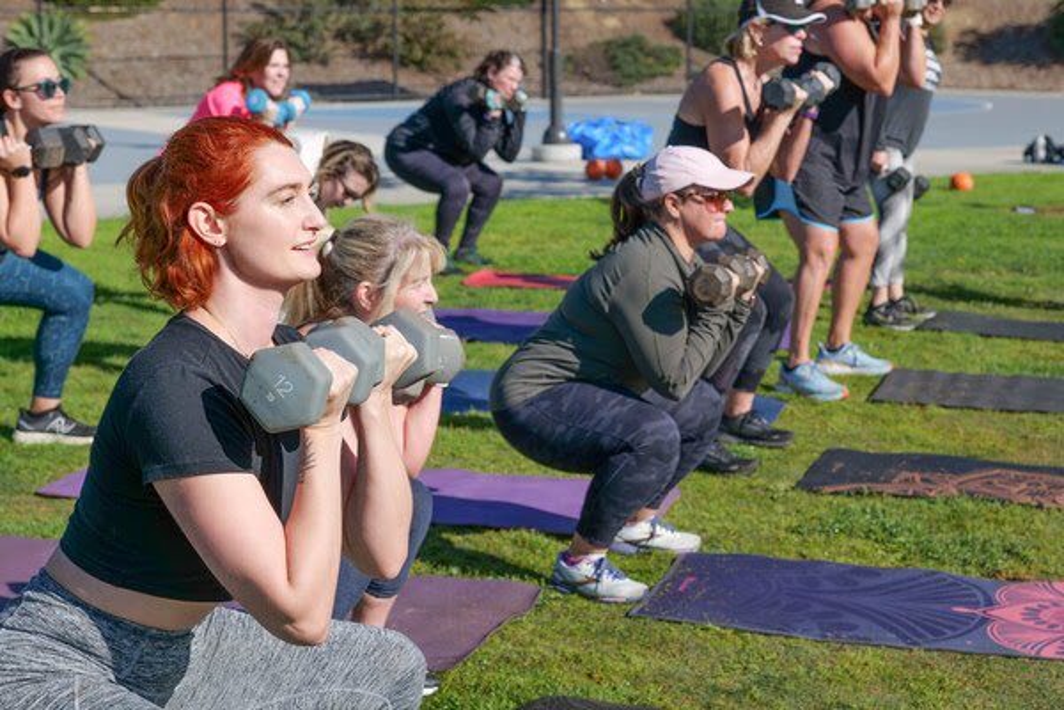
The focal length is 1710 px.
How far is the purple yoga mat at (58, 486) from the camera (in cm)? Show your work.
Edge pixels: (35, 494), (86, 473)
True size ≈ 20.2 cm
Size in the image = sqrt((86 - 35)^2 + (494 - 473)^2) = 55 px
Depth = focal length * true size / size in the image = 1710 * 20.2 / 55 = 628.0 cm
